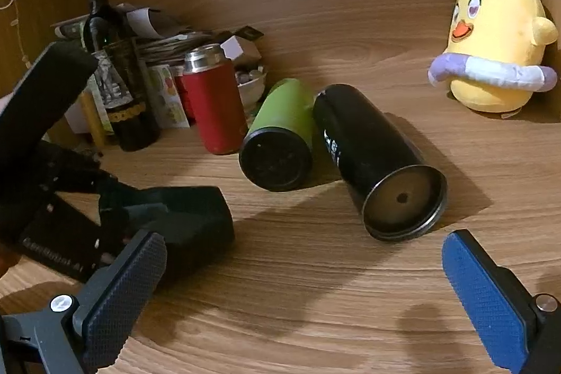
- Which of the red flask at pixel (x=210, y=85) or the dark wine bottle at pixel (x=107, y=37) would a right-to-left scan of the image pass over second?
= the dark wine bottle
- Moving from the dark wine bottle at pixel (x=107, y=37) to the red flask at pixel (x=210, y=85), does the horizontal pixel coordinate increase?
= yes
